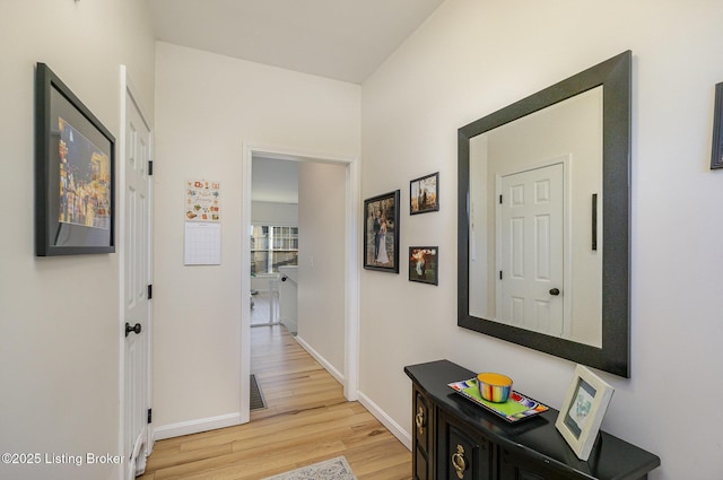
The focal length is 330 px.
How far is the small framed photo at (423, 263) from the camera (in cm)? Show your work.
Edges: (424, 246), (424, 283)
Actual span ≈ 23.5 cm
Span in the image = 283 − 246 = 37 px
Depth = focal length × actual span / span in the image = 330 × 23.5 / 37 = 209.6 cm
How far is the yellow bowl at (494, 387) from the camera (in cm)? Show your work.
Edges: (477, 384), (512, 384)
Actual span ≈ 13.8 cm
Span in the image = 512 − 477 = 35 px
Depth = focal length × actual span / span in the image = 330 × 13.8 / 35 = 130.1 cm
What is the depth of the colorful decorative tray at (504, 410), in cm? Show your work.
Edges: (448, 384), (548, 409)
Actual span ≈ 39.7 cm
Span in the image = √((548 − 448)² + (409 − 384)²) = 103 px
Depth = focal length × actual span / span in the image = 330 × 39.7 / 103 = 127.2 cm
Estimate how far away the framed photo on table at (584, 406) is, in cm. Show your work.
Edges: (597, 374), (570, 448)
Actual span ≈ 24.1 cm
Span in the image = √((597 − 570)² + (448 − 374)²) = 79 px
Depth = focal length × actual span / span in the image = 330 × 24.1 / 79 = 100.7 cm
